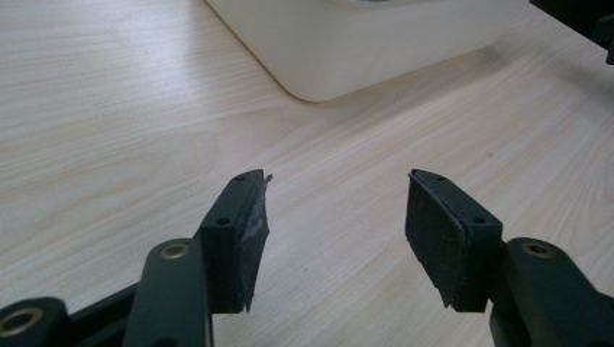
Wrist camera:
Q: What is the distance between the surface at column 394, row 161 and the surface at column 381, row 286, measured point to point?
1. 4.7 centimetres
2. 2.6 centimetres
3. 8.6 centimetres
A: 3. 8.6 centimetres
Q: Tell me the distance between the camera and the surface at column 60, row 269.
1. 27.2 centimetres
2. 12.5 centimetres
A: 2. 12.5 centimetres
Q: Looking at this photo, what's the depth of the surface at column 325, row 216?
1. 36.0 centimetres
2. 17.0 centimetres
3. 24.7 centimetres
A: 2. 17.0 centimetres
